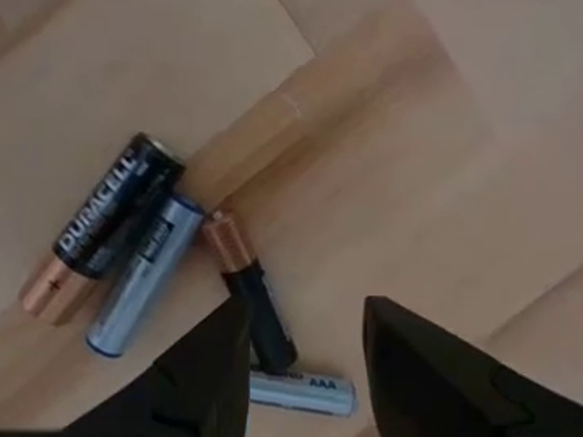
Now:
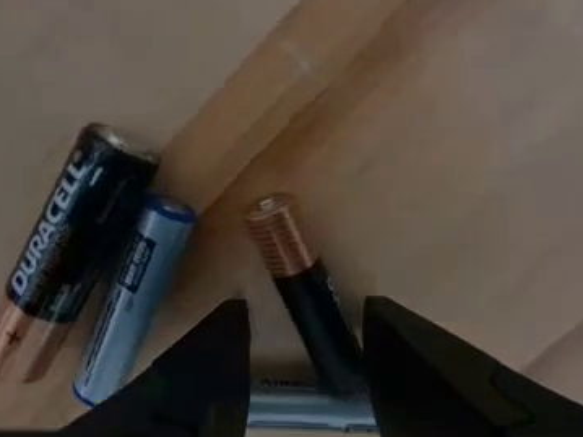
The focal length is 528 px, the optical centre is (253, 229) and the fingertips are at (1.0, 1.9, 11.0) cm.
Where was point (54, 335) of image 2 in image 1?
[85, 288]
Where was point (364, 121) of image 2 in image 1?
[334, 159]
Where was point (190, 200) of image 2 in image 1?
[202, 199]
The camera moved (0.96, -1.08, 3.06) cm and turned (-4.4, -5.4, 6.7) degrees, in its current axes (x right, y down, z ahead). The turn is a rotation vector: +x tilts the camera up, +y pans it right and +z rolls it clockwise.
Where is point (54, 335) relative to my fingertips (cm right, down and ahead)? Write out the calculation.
In image 1: (85, 288)
Lens distortion: small
Corrected for the turn = (85, 288) rotated by (4.4, 5.4, -6.7) degrees = (145, 262)
Shift in x = 145 − 54 = 91 px
Pixels from centre = 145 − 253 = -108 px
Depth = (focal length × move right − pixels from centre × move ahead) ÷ shift = (528 × 0.96 − (-108) × 3.06) ÷ 91 = (506.88 − (-330.48)) ÷ 91 = 837.36 ÷ 91 = 9.2 cm
Right of the camera = (x − centre x) × depth ÷ focal length = (54 − 253) × 9.2 ÷ 528 = -3.5 cm
Down from the camera = (y − centre y) × depth ÷ focal length = (335 − 229) × 9.2 ÷ 528 = 1.8 cm
From the fingertips = (right, down, depth) − fingertips = (-3.5, 1.8, 9.2) − (1.0, 1.9, 11.0) = (-4.5, -0.1, -1.8) cm
If I closed now, would that point be between the fingertips? maybe
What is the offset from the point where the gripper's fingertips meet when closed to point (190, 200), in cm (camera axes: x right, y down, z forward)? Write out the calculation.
In image 1: (202, 199)
Lens distortion: small
Corrected for the turn = (202, 199) rotated by (4.4, 5.4, -6.7) degrees = (246, 162)
Shift in x = 246 − 190 = 56 px
Pixels from centre = 246 − 253 = -7 px
Depth = (focal length × move right − pixels from centre × move ahead) ÷ shift = (528 × 0.96 − (-7) × 3.06) ÷ 56 = (506.88 − (-21.42)) ÷ 56 = 528.3 ÷ 56 = 9.4 cm
Right of the camera = (x − centre x) × depth ÷ focal length = (190 − 253) × 9.4 ÷ 528 = -1.1 cm
Down from the camera = (y − centre y) × depth ÷ focal length = (200 − 229) × 9.4 ÷ 528 = -0.5 cm
From the fingertips = (right, down, depth) − fingertips = (-1.1, -0.5, 9.4) − (1.0, 1.9, 11.0) = (-2.1, -2.4, -1.6) cm
If I closed now, would that point be between the fingertips? no
